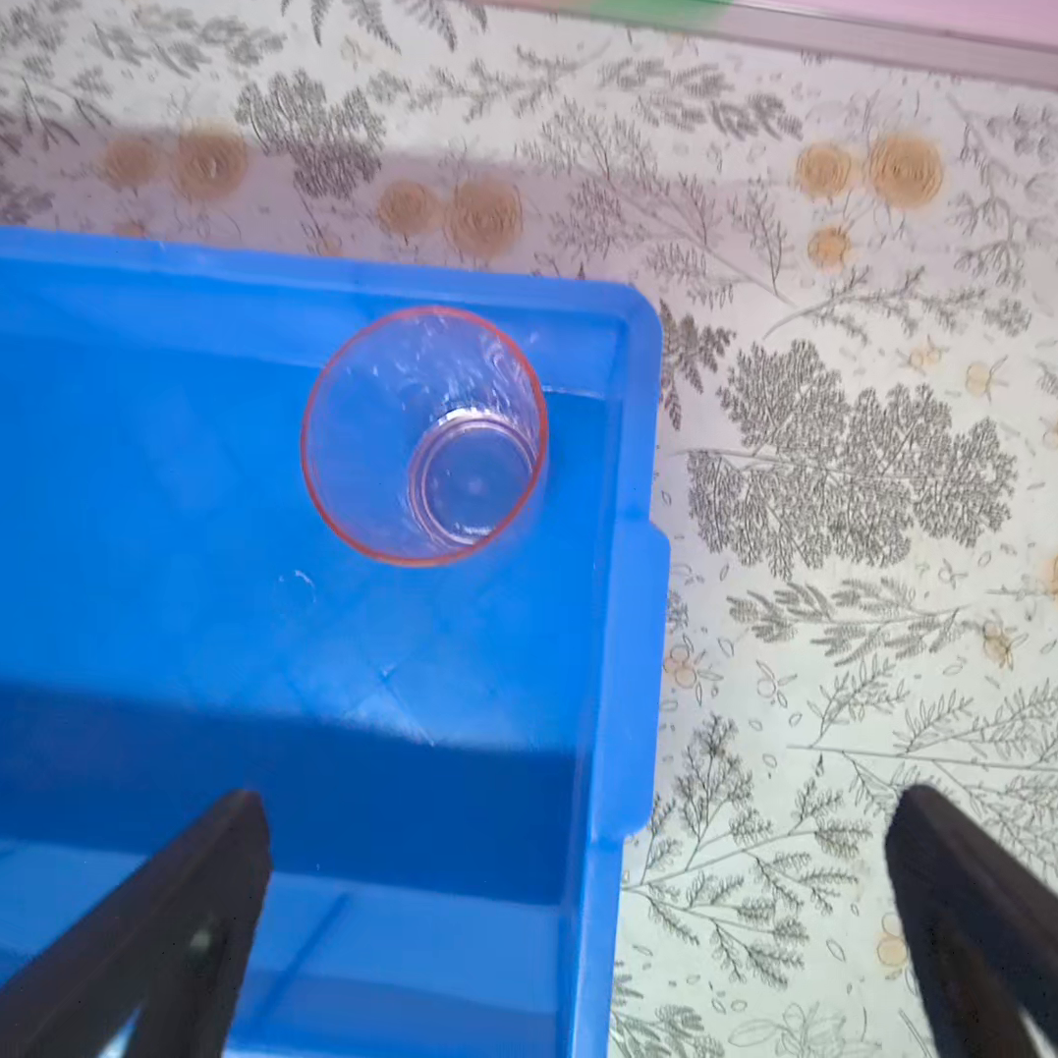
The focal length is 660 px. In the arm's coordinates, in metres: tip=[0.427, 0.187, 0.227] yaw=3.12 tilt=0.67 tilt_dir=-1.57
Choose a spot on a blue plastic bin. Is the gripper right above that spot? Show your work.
Blue plastic bin: pixel (17, 613)
Spot straight below the gripper: (580, 670)
Gap right in the picture ≈ -0.260 m
Gap up in the picture ≈ 0.024 m
Picture right, in the arm's axes = (cos(yaw), sin(yaw)) = (cos(3.12), sin(3.12)) = (-1.000, 0.022)
Picture up, in the arm's axes = (-sin(yaw), cos(yaw)) = (-0.022, -1.000)
Move = gap right × picture right + gap up × picture up = -0.260 × (-1.000, 0.022) + 0.024 × (-0.022, -1.000) = (0.259, -0.030) m
Target = tip + move = (0.427, 0.187) + (0.259, -0.030) = (0.686, 0.157) m
Distance to move = √(0.259² + (-0.030)²) = 0.261 m
Lined up (within 0.02 m)? 0.261 ≥ 0.02, so no
